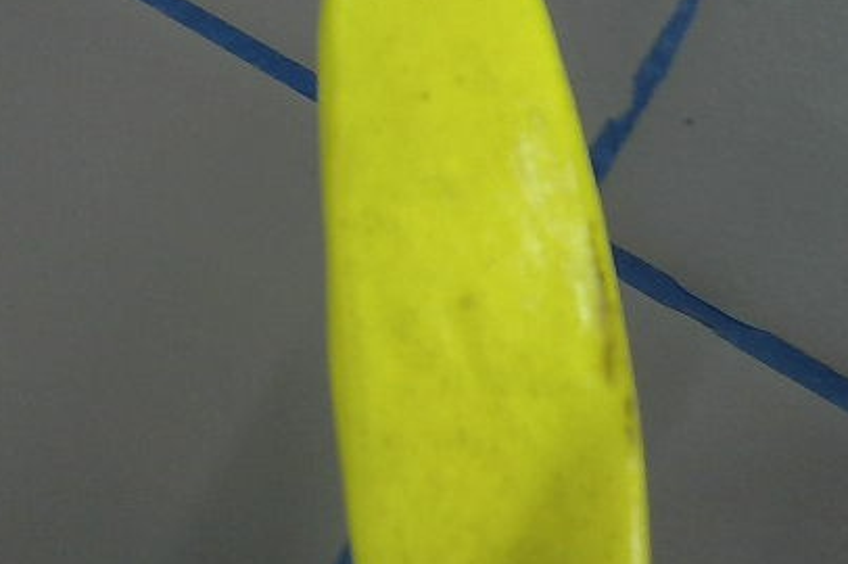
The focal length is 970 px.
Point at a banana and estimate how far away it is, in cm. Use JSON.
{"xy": [477, 345], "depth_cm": 12.4}
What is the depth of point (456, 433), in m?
0.122
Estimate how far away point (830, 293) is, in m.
0.327
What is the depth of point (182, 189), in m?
0.392
